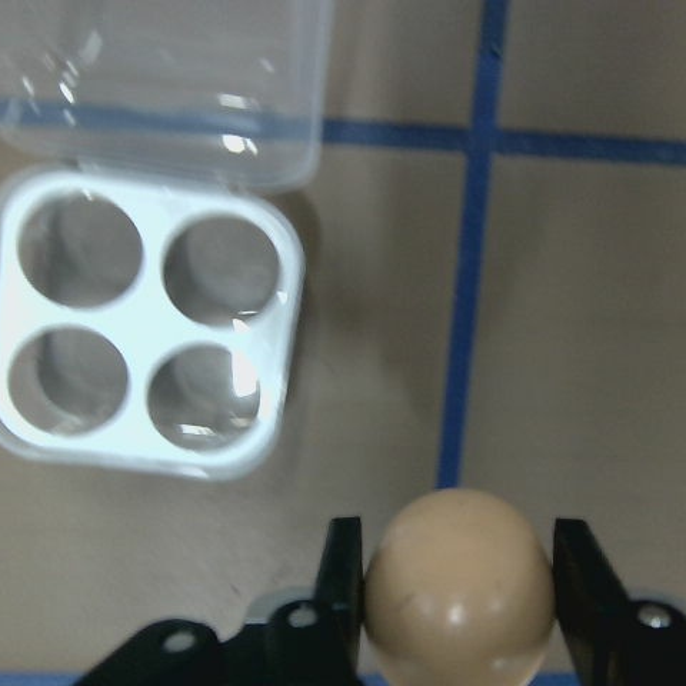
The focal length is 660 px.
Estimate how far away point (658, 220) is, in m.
0.266
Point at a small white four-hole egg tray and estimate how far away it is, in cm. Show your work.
Position in the image: (139, 299)
Edge pixels: (119, 465), (153, 179)
Span in pixels = √((153 - 119)² + (465 - 179)²) = 288 px
Physical span ≈ 10.0 cm
Depth = focal length × physical span / span in pixels = 660 × 10.0 / 288 = 22.9 cm
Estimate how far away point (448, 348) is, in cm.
26.9
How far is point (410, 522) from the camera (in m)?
0.142
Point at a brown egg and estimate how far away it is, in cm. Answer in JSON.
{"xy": [460, 585], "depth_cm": 13.0}
